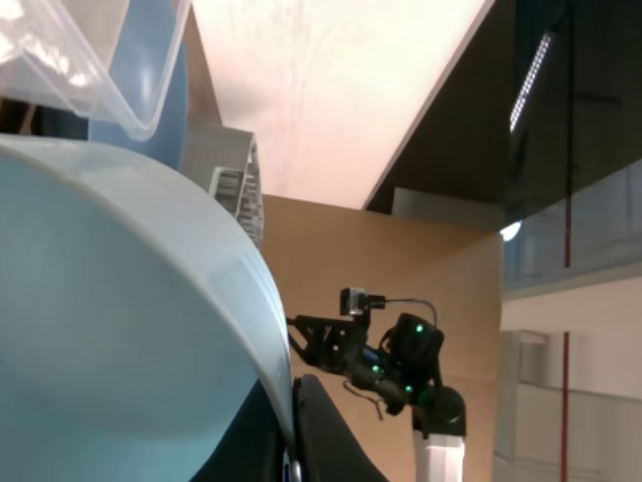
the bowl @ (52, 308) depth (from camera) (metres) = 0.13
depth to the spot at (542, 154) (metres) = 2.21
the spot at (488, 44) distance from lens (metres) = 0.63
